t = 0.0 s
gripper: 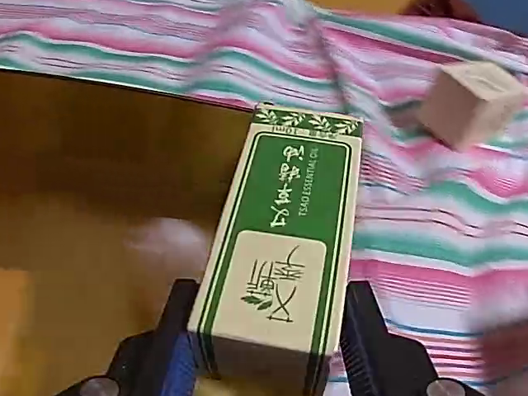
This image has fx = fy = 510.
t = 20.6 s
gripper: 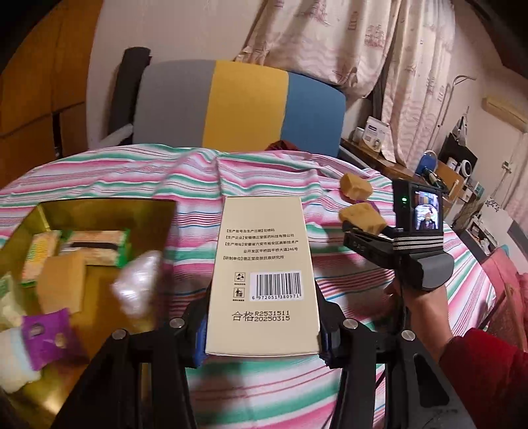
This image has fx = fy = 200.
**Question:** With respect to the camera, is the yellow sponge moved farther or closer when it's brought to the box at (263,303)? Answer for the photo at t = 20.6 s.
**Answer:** closer

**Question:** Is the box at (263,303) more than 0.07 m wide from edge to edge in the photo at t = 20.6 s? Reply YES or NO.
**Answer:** NO

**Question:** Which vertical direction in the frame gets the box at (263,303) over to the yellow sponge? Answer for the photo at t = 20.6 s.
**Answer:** up

